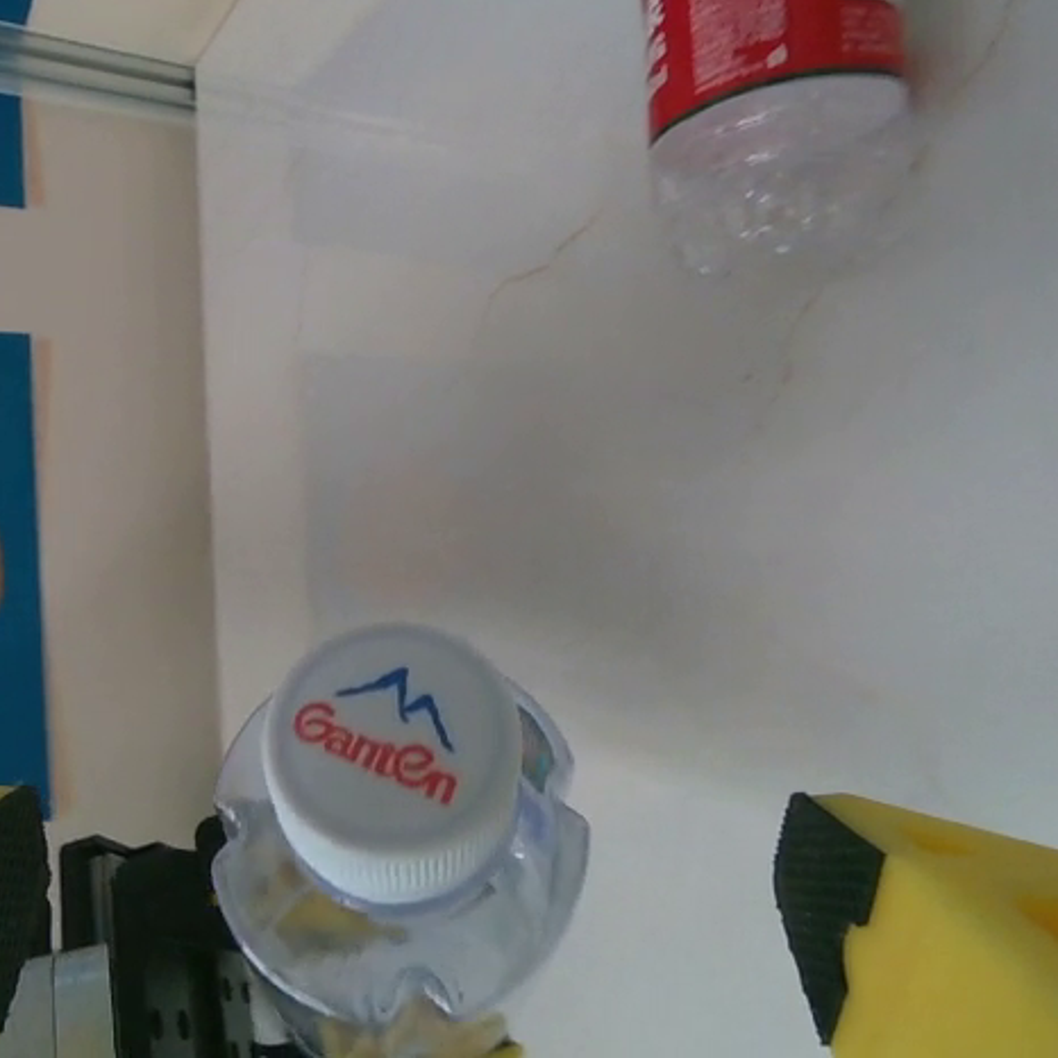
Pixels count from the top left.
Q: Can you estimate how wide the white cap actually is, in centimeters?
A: Around 3.1 cm
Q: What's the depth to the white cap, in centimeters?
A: Around 10.6 cm
